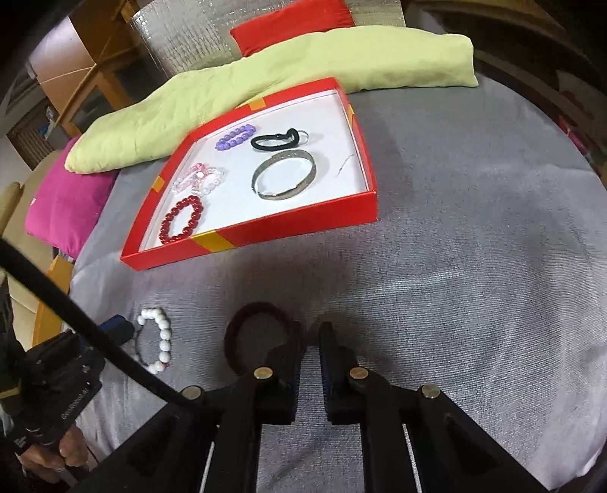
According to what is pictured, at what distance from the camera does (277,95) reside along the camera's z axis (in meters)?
0.280

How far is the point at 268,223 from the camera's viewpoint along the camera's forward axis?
0.155m

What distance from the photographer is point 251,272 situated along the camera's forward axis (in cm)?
16.8

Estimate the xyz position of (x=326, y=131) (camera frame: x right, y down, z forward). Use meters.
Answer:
(0.020, -0.150, 0.226)

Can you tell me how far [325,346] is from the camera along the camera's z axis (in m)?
0.099

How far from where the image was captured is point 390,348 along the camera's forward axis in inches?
4.59

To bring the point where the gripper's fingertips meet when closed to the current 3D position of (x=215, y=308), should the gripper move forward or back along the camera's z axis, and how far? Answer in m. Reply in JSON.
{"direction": "forward", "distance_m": 0.034}

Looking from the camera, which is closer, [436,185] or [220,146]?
[436,185]

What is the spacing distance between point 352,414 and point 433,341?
0.071 metres

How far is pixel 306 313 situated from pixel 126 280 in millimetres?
240

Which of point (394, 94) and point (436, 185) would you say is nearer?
point (436, 185)

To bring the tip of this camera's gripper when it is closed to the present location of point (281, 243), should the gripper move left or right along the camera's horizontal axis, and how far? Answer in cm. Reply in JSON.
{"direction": "left", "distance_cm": 2.1}

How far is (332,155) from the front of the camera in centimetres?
20.1

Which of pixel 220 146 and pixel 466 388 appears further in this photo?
pixel 220 146

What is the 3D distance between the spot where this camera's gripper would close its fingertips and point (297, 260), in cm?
5.3

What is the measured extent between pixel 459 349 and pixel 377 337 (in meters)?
0.049

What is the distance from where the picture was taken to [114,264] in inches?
10.00

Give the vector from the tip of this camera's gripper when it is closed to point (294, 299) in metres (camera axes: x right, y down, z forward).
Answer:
(-0.010, -0.016, 0.019)

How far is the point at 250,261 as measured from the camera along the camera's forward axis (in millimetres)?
173

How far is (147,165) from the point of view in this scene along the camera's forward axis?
0.383m

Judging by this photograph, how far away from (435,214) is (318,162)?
0.114 meters

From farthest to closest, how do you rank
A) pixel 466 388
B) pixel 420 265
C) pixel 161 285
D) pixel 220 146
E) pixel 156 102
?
pixel 156 102
pixel 220 146
pixel 161 285
pixel 420 265
pixel 466 388

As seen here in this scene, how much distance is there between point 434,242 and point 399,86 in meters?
0.297

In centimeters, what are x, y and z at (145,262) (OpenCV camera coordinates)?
(-17.0, -0.5, 20.0)

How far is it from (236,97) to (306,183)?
25.4 cm

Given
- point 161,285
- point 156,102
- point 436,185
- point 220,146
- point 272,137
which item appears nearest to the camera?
point 436,185

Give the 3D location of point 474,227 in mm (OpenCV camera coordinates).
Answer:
(119, -28, 134)
